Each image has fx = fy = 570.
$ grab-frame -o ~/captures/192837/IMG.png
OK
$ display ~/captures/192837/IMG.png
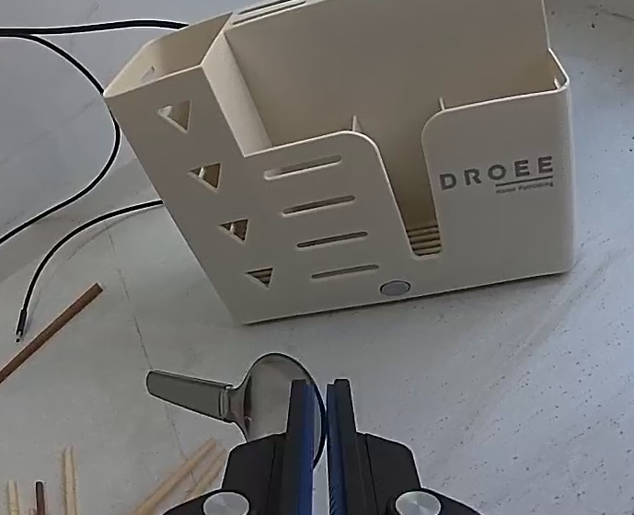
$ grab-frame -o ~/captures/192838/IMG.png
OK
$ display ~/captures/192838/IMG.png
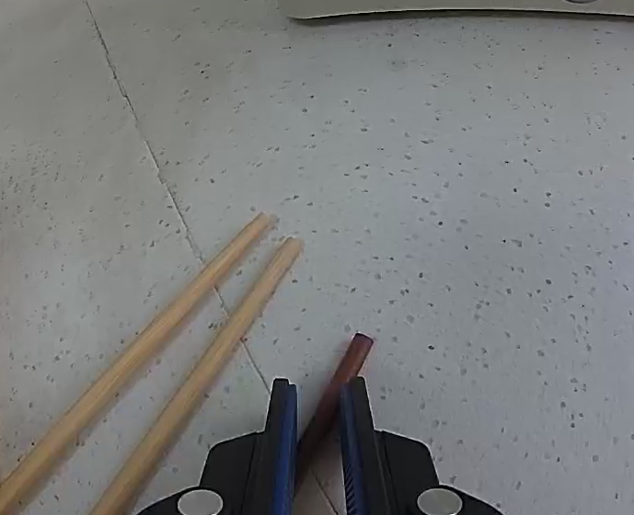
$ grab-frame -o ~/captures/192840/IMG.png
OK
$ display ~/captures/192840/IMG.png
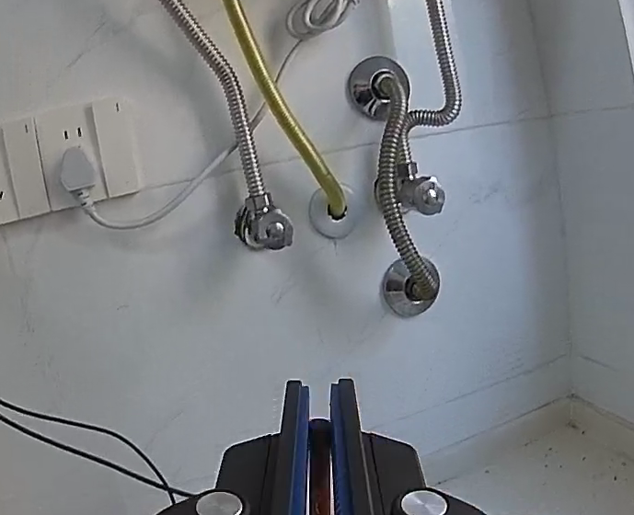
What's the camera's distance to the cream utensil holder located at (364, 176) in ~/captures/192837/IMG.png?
roughly 10.4 inches
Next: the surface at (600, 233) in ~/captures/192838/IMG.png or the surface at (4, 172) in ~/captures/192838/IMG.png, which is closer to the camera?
the surface at (600, 233) in ~/captures/192838/IMG.png
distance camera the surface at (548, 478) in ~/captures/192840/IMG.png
roughly 22.8 inches
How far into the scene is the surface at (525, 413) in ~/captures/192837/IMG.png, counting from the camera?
roughly 9.9 inches
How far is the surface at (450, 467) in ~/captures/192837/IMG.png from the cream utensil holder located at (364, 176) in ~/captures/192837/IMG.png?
roughly 5.6 inches
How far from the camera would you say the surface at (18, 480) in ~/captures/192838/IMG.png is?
roughly 5.2 inches
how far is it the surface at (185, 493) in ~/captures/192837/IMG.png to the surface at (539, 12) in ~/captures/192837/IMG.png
roughly 11.9 inches
